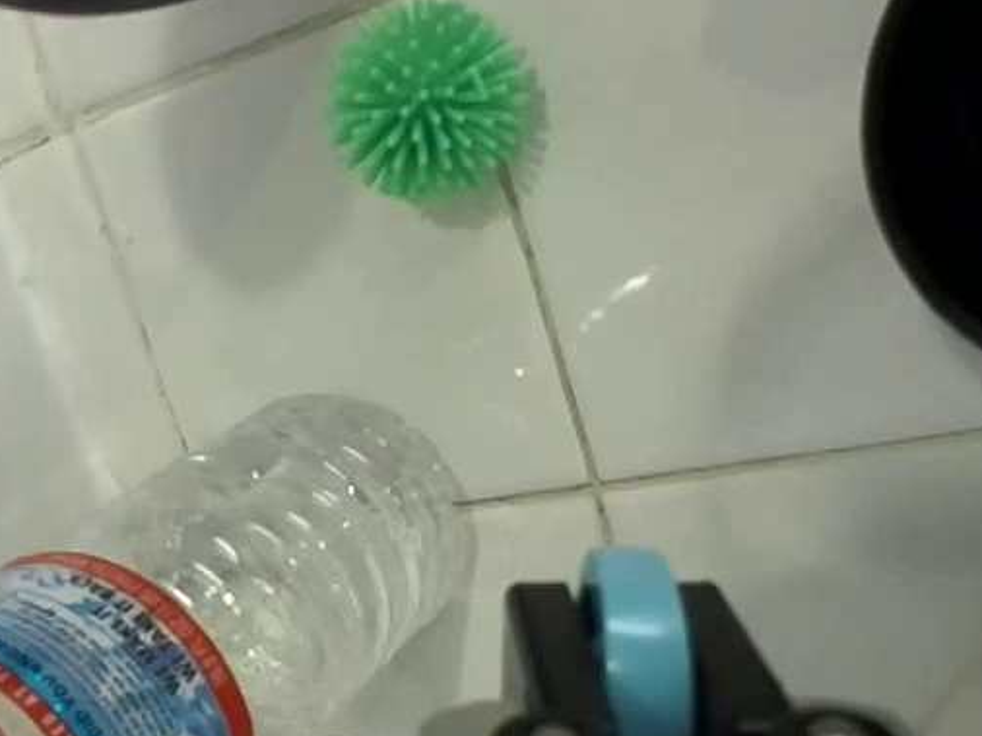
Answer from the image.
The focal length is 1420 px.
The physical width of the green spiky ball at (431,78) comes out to 3.7 centimeters.
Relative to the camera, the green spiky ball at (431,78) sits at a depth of 26.6 centimeters.
